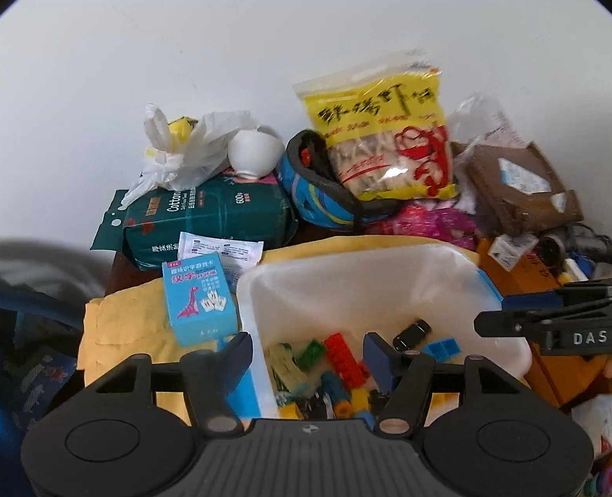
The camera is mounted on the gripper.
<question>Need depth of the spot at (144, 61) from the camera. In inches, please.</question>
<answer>I'd say 14.6 in.</answer>
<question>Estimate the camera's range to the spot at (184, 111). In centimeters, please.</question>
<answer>I'd say 46.1 cm.</answer>
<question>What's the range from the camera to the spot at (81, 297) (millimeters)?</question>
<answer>Somewhere near 664 mm.</answer>
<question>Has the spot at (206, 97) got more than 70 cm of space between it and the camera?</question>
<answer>no</answer>
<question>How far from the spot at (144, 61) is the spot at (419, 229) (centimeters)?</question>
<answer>Around 56.8 cm, point to point.</answer>
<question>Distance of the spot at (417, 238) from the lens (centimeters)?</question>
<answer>The camera is 44.2 cm from the spot at (417, 238).</answer>
